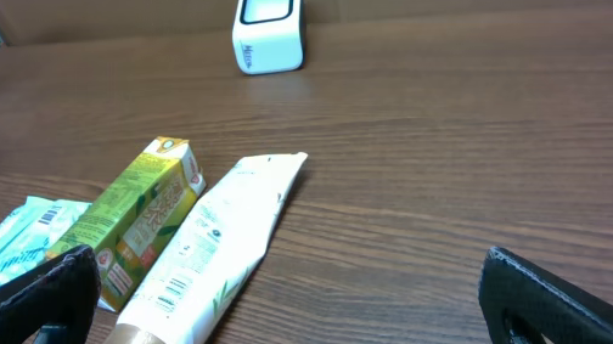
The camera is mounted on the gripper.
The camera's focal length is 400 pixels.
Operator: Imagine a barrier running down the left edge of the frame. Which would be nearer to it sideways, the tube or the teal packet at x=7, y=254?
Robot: the teal packet
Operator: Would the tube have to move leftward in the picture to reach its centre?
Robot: no
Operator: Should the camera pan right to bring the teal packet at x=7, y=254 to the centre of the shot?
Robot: no
